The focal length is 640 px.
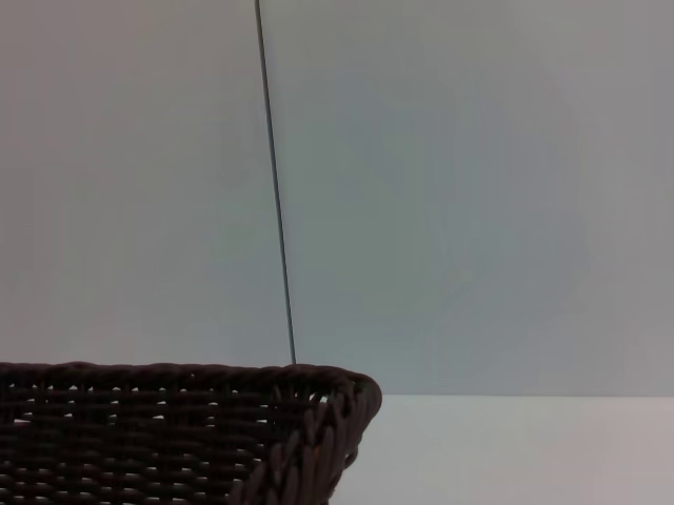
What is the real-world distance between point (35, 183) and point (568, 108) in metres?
0.47

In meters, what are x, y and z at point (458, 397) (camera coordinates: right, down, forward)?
(0.105, 0.132, 0.588)

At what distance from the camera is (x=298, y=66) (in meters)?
0.52

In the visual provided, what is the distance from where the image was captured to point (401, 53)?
1.654 ft

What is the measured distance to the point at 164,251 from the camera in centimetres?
59.0

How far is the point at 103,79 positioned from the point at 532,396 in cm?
46.8

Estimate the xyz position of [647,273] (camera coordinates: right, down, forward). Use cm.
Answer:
(24.7, 1.6, 52.4)

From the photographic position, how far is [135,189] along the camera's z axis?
577 mm

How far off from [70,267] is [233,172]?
0.19 m

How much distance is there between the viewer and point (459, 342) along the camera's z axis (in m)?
0.57

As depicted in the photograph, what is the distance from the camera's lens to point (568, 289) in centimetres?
53.9

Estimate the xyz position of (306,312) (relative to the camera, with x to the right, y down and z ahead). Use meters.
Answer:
(-0.034, 0.054, 0.586)

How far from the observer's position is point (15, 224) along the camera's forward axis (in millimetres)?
607

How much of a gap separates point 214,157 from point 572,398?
38.0 centimetres

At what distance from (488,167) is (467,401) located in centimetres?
21.3

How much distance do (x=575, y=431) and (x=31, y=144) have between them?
533 millimetres

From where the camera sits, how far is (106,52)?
0.54m

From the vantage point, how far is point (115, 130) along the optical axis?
1.849ft
